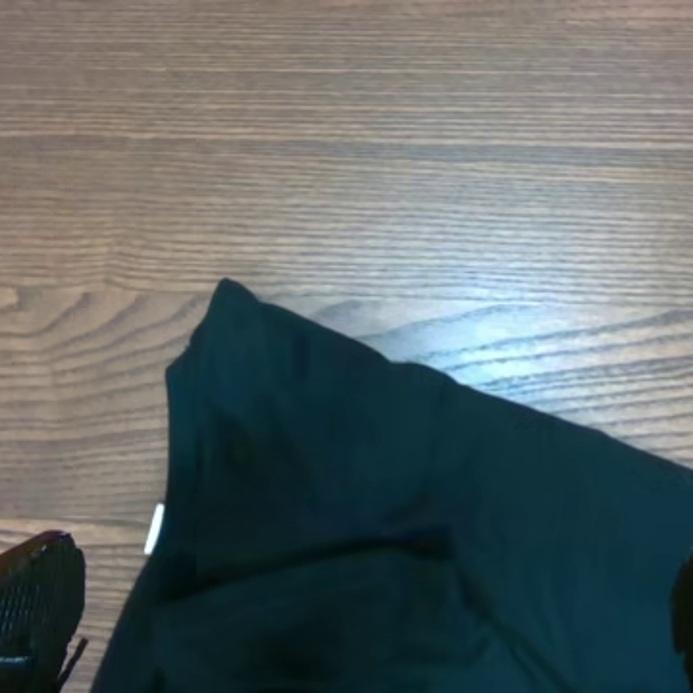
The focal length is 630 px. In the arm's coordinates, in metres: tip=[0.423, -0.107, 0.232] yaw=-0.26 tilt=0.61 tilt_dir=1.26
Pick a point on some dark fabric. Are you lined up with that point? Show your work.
Dark fabric: pixel (349, 459)
Going straight down, the gripper lands at: (363, 483)
Error right in the picture ≈ -0.007 m
Error up in the picture ≈ 0.013 m
Picture right, in the arm's axes = (cos(yaw), sin(yaw)) = (cos(-0.26), sin(-0.26)) = (0.966, -0.257)
Picture up, in the arm's axes = (-sin(yaw), cos(yaw)) = (0.257, 0.966)
Move = error right × picture right + error up × picture up = -0.007 × (0.966, -0.257) + 0.013 × (0.257, 0.966) = (-0.003, 0.014) m
Goal = tip + move = (0.423, -0.107) + (-0.003, 0.014) = (0.420, -0.093) m
Length of the move = √((-0.003)² + 0.014²) = 0.014 m
Lined up (within 0.02 m)? 0.014 < 0.02, so yes
